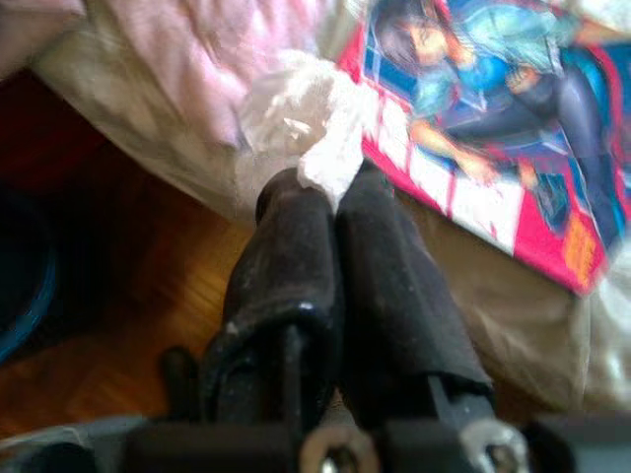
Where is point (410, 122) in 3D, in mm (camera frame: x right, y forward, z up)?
(57, 239, 66)

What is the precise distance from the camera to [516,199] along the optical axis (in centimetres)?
24.3

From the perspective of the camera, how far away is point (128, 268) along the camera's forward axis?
0.862 m

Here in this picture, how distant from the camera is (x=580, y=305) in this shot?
24.7 cm

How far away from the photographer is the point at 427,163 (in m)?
0.243

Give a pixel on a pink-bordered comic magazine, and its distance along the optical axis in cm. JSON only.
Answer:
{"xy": [493, 128], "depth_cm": 24.2}

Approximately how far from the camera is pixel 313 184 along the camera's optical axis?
0.069m

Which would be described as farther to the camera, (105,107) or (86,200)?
(86,200)

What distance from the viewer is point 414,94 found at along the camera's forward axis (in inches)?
9.45

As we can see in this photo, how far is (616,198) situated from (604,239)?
25 millimetres

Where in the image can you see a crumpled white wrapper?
(296, 118)

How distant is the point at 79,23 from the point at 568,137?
33.1 centimetres

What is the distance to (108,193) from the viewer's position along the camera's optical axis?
870 millimetres

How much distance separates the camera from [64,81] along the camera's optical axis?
317mm

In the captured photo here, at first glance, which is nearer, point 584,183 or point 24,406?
point 584,183

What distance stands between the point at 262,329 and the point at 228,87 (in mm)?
201

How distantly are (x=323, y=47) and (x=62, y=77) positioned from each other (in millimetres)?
220

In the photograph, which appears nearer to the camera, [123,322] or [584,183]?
[584,183]

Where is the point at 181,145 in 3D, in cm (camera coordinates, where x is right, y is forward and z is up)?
(-10.1, 30.0, 6.6)
